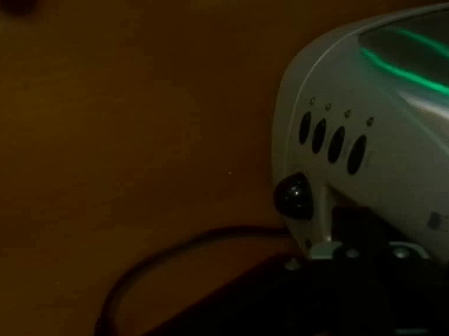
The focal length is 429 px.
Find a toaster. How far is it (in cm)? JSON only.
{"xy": [404, 178], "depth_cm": 15.7}
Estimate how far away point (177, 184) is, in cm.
26.6
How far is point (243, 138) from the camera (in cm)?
26.8
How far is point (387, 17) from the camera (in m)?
0.241
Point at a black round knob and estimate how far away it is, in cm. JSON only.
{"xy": [295, 195], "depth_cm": 21.2}
